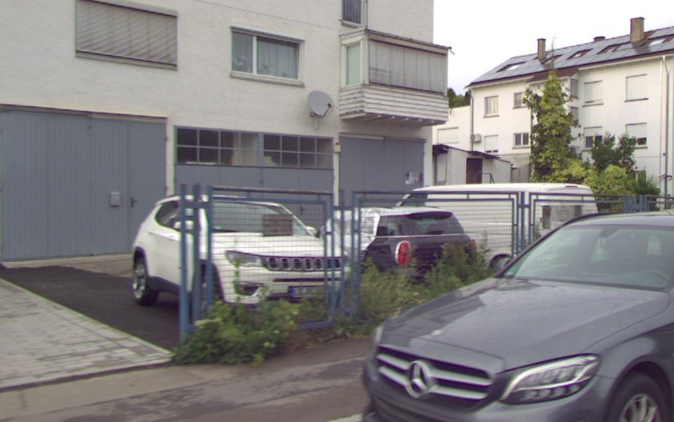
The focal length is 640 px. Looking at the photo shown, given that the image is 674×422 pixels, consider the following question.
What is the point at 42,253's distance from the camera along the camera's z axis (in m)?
16.2

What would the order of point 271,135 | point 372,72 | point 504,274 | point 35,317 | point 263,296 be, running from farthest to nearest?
1. point 271,135
2. point 372,72
3. point 35,317
4. point 263,296
5. point 504,274

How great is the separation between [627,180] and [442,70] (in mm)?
15782

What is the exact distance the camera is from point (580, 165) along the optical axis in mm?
34716

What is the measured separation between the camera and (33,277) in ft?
43.8

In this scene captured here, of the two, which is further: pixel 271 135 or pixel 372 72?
pixel 271 135

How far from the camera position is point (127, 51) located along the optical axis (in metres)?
17.1

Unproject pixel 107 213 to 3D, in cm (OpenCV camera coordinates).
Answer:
(-569, 4, 1699)

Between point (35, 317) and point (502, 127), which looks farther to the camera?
point (502, 127)

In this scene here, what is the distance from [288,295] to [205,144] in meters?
11.8

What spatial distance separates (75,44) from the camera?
650 inches

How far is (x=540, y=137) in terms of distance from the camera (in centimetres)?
3571

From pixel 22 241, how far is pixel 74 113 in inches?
124

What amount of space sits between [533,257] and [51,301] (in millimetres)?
7425

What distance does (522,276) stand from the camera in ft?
14.8

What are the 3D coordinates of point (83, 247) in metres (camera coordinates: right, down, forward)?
(-6.14, 0.86, 16.68)

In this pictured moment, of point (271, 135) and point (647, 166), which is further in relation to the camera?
point (647, 166)

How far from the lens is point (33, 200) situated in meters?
16.0

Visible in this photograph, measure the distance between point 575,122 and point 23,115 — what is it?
106 feet

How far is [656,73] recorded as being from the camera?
3504cm

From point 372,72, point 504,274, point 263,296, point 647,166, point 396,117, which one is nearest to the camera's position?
point 504,274

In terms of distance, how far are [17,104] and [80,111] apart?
4.28 feet

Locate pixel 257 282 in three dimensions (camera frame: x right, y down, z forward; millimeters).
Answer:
(-854, 767, 7289)
